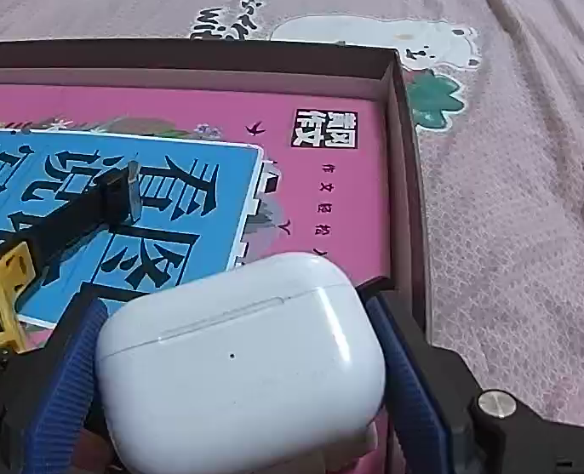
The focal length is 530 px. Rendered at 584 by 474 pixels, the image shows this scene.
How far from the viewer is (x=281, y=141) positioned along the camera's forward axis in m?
0.248

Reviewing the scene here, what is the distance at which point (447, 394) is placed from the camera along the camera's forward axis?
0.088 meters

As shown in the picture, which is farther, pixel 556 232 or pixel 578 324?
pixel 556 232

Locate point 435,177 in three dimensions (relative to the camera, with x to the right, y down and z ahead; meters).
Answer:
(0.068, -0.027, 0.241)

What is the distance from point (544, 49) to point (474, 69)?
63mm

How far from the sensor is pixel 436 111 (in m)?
0.282

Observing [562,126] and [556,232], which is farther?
[562,126]

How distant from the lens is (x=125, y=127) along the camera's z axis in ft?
0.842

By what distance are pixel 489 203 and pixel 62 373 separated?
0.647 feet

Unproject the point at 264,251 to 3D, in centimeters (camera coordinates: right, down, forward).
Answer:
(-1.0, 0.6, 19.9)

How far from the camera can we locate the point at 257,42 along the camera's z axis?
26.3 cm

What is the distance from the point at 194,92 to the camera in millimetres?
278

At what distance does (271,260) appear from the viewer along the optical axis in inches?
4.50

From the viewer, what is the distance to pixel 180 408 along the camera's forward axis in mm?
95

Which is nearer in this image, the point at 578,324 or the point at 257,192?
the point at 578,324

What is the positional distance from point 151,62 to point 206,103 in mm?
42

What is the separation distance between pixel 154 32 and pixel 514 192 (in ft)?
0.876

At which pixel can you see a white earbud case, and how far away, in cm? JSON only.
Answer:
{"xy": [244, 363], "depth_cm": 10.0}
